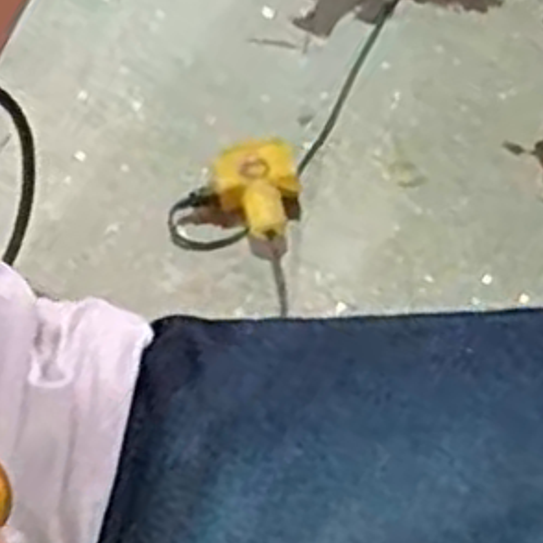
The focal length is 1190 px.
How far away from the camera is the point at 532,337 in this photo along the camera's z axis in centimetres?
40.8

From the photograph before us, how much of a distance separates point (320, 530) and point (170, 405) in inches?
2.36

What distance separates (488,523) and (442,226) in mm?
713

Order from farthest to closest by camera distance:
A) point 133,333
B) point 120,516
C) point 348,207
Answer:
point 348,207 → point 133,333 → point 120,516

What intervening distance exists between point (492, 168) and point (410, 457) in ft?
2.477

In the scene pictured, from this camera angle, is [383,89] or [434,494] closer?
[434,494]

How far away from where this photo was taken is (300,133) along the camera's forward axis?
3.644 feet

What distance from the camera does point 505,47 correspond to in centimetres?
118.4

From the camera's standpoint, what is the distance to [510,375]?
39.3 centimetres

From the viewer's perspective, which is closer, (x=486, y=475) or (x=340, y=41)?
(x=486, y=475)

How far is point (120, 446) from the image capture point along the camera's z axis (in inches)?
14.12

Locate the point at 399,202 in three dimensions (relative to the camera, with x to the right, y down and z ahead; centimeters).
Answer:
(11.6, -6.3, 108.1)

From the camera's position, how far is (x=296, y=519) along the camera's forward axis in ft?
1.193

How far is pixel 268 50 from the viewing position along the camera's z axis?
1.176 metres

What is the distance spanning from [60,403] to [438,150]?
794 millimetres

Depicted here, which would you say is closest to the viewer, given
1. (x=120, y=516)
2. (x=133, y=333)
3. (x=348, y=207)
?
(x=120, y=516)

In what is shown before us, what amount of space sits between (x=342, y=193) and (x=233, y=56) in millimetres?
191

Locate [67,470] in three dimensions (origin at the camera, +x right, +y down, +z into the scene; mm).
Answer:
(-60, 58, 346)

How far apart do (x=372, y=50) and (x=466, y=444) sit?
0.847m

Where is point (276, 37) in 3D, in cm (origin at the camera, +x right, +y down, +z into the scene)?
(0.4, -23.1, 117.8)

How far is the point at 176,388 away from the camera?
1.229 ft

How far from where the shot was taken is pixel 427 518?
0.370 metres

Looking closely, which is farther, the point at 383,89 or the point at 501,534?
the point at 383,89
